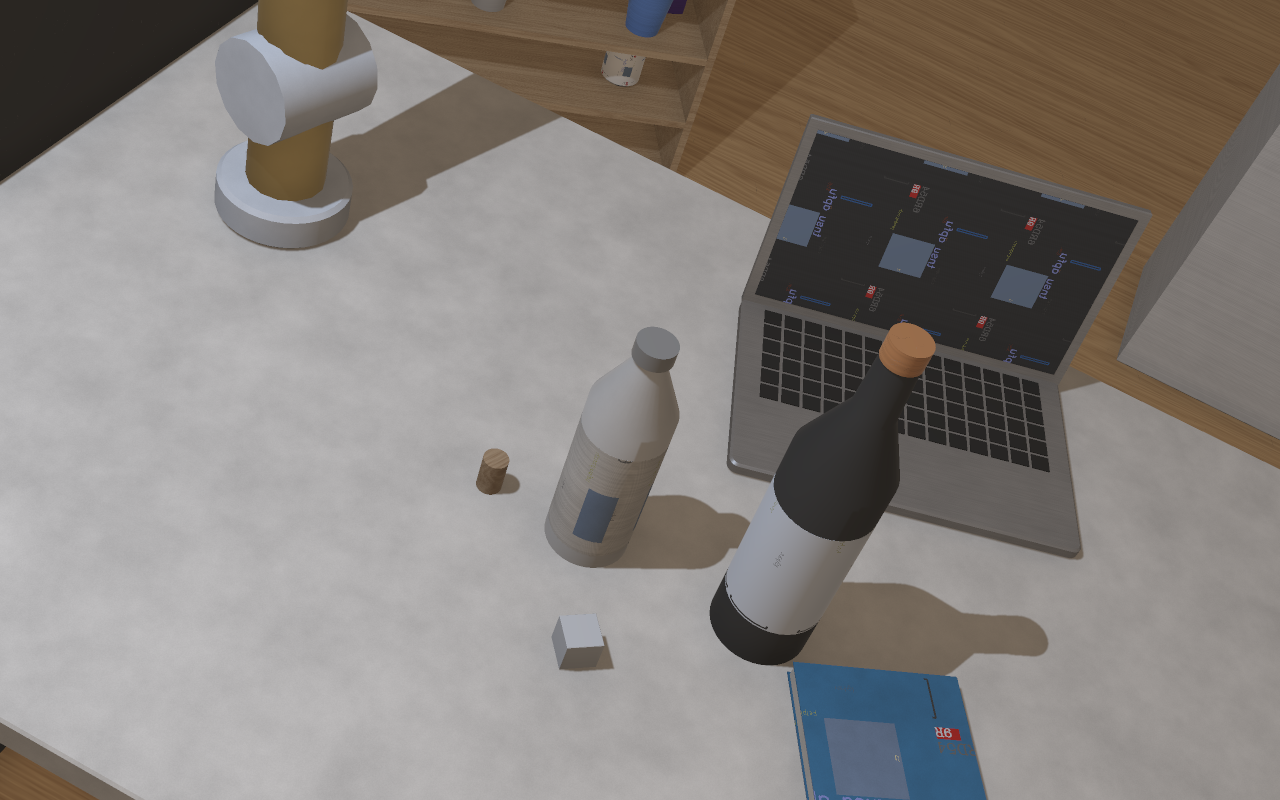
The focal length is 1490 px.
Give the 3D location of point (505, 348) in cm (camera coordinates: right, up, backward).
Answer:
(-11.2, 4.3, -123.9)

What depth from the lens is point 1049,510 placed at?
1258 millimetres

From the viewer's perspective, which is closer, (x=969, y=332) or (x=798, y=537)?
(x=798, y=537)

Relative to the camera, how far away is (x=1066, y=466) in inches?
51.25

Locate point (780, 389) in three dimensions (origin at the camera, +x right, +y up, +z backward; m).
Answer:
(0.120, 0.009, -1.274)

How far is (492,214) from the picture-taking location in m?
1.352

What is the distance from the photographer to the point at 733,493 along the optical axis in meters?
1.195

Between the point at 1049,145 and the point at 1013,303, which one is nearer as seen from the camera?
the point at 1013,303

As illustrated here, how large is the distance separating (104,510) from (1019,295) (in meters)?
0.782

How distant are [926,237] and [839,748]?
47.4cm

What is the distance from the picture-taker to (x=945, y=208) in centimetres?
127.6

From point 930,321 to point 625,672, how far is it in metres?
0.478

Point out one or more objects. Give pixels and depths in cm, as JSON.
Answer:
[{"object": "cube", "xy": [577, 641], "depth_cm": 102.6}, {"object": "laptop", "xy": [952, 278], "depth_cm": 131.6}]

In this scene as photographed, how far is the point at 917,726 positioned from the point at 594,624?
24.4 centimetres

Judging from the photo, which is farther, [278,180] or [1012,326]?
[1012,326]

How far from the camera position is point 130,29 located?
50.84 inches

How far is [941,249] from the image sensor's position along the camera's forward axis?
1300mm

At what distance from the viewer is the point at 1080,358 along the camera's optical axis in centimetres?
282.7
